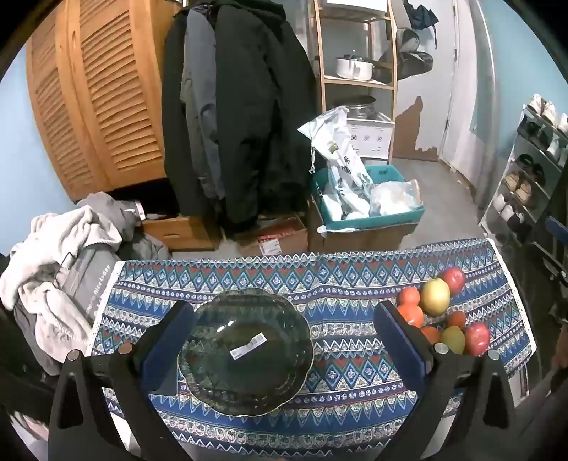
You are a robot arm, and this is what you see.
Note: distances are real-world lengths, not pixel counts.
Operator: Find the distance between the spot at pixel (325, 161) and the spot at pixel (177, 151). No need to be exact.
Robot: About 45 cm.
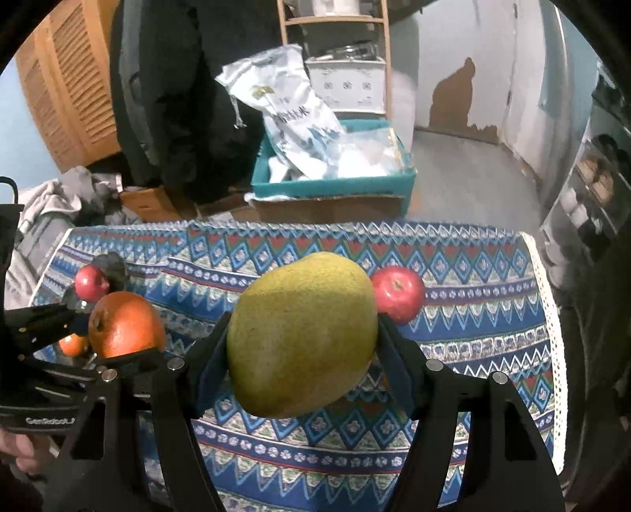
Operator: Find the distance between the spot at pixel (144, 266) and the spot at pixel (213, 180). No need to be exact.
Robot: About 54 cm.
